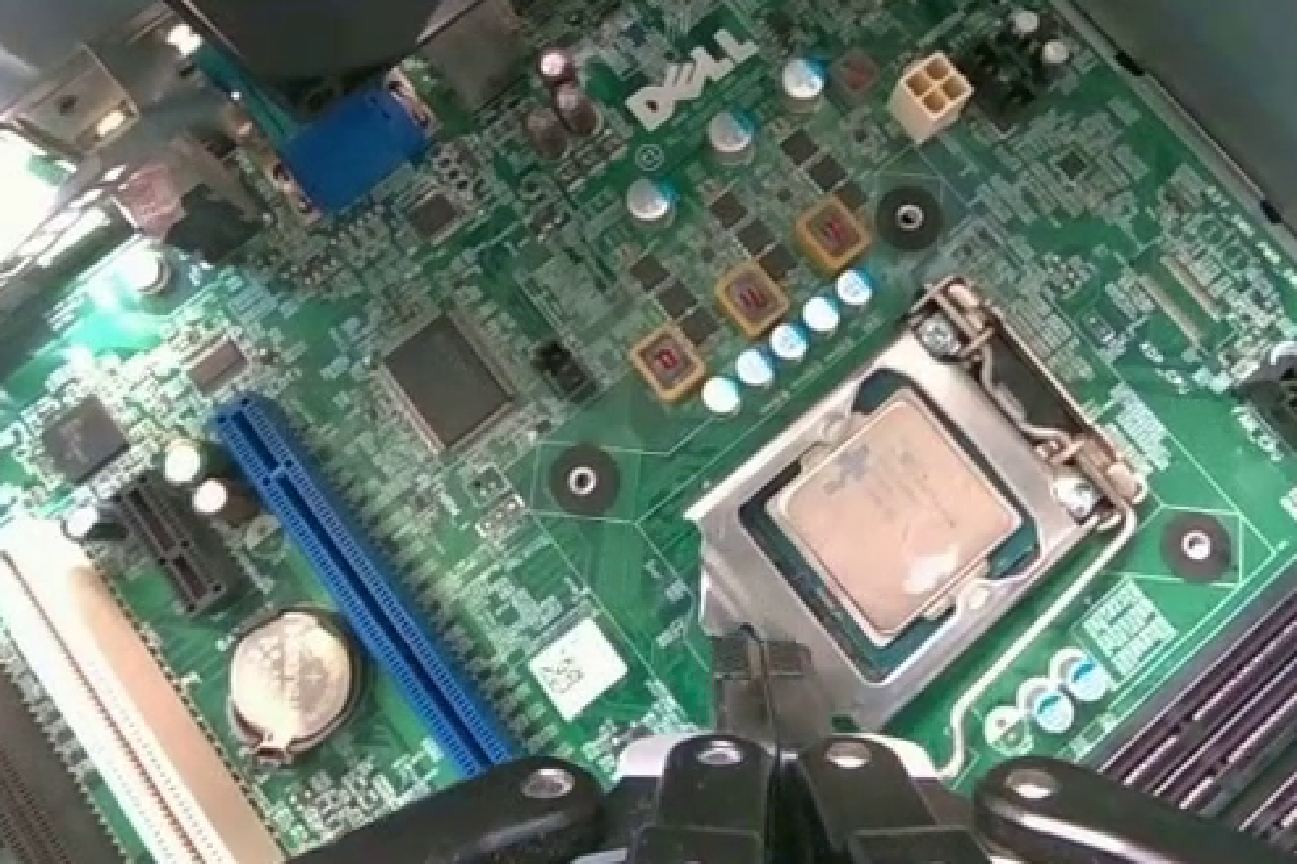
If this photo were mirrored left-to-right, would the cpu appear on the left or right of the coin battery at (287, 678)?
Left.

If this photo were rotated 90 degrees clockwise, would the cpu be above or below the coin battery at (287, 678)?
Below.

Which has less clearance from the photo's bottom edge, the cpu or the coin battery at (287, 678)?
The coin battery.

